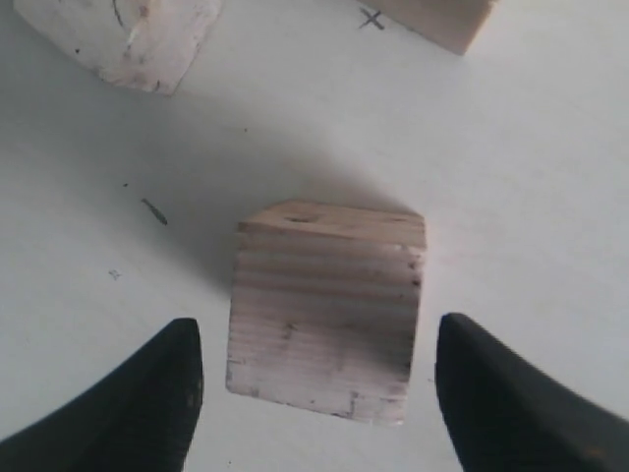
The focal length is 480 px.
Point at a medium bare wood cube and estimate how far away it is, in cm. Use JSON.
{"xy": [324, 315], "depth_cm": 12.8}
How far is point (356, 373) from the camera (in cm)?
12.8
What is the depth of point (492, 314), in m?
0.168
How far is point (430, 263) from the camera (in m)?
0.170
